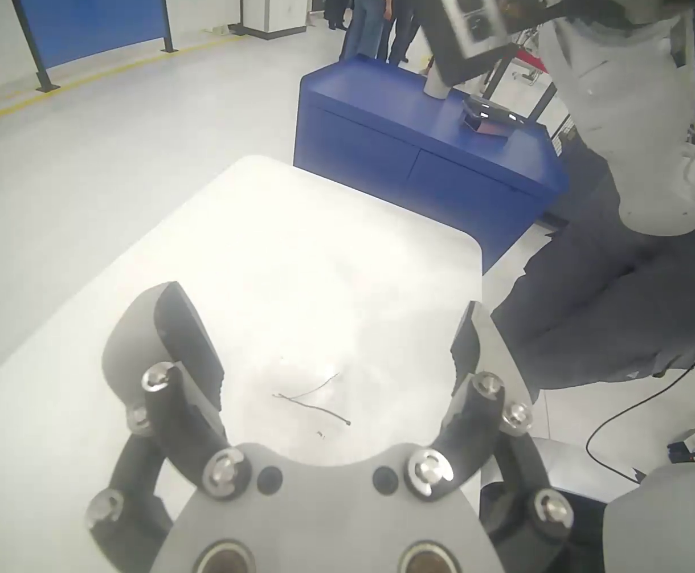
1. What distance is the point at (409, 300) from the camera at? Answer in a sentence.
The point at (409, 300) sits about 0.486 meters away.
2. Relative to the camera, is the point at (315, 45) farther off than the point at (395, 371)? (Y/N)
Y
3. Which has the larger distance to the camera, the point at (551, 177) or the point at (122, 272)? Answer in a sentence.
The point at (551, 177) is the more distant one.
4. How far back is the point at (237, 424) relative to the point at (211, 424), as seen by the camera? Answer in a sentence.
The point at (237, 424) is 0.238 meters farther back.
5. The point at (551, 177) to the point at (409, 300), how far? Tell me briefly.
About 0.474 meters, straight-line.
